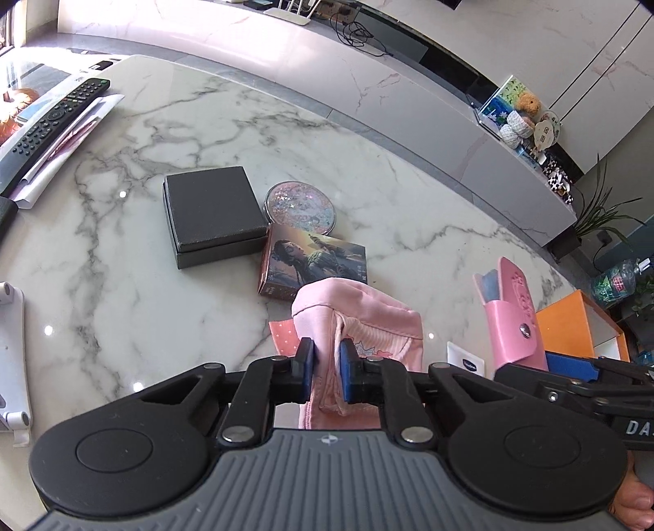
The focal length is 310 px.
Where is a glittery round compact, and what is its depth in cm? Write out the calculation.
Position in the image: (301, 202)
Opposite edges: (266, 197), (336, 214)
Apparent size = sqrt((336 - 266)^2 + (214 - 197)^2) = 72 px
Real size ≈ 6.8 cm
Depth = focal length * real size / apparent size = 310 * 6.8 / 72 = 29.3 cm
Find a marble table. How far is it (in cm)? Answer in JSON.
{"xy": [164, 306], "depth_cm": 19.5}
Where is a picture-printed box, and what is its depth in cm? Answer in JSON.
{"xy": [315, 257], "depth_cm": 23.9}
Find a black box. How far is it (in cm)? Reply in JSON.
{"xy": [213, 208], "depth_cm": 21.2}
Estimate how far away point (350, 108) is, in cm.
118.5
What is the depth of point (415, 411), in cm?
6.9
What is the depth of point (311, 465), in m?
0.051
